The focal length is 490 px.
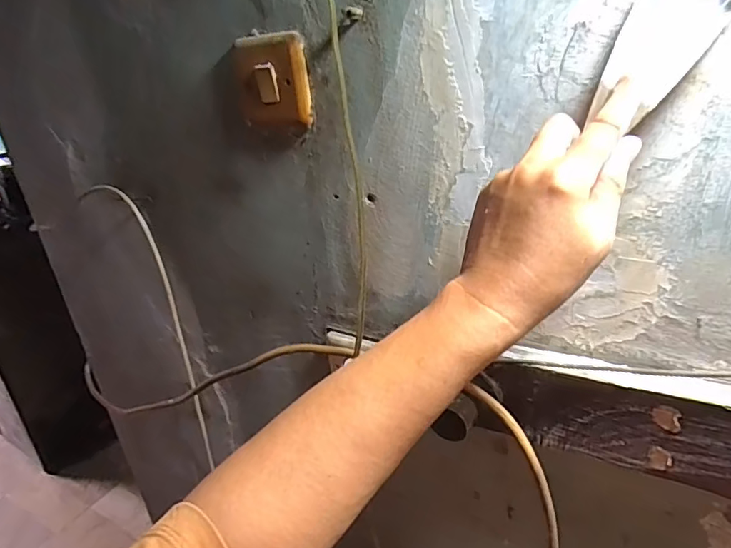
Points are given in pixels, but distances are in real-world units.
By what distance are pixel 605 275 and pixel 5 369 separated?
2680mm

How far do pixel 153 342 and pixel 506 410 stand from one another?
640mm

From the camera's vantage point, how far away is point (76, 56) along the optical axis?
24.63 inches

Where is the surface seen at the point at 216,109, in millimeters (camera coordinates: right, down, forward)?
(-158, -175, 526)

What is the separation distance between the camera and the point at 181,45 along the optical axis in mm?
529

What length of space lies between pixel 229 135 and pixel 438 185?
0.819ft

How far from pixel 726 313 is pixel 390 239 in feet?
0.88

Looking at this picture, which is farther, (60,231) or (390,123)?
(60,231)

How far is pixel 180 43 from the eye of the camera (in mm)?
529

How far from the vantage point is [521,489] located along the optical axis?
0.50m

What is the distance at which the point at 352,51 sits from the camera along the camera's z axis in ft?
1.36

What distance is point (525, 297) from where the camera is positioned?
285 millimetres

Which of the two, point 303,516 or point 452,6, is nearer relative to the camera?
point 303,516

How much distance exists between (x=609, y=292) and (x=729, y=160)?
0.12 m

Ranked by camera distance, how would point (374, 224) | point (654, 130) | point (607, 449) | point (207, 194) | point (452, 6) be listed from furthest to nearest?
point (207, 194)
point (374, 224)
point (607, 449)
point (452, 6)
point (654, 130)

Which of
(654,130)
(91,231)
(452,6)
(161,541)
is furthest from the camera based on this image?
(91,231)

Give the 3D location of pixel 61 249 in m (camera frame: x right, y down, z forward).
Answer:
(-0.526, -0.043, 0.856)

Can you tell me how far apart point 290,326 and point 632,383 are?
0.38 metres

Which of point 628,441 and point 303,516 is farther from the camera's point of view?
point 628,441

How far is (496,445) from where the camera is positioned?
1.639 feet

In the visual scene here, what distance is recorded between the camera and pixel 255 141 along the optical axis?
0.51 m

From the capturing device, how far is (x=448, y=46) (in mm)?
371

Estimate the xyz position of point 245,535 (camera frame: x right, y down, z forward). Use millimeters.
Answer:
(-66, 143, 271)
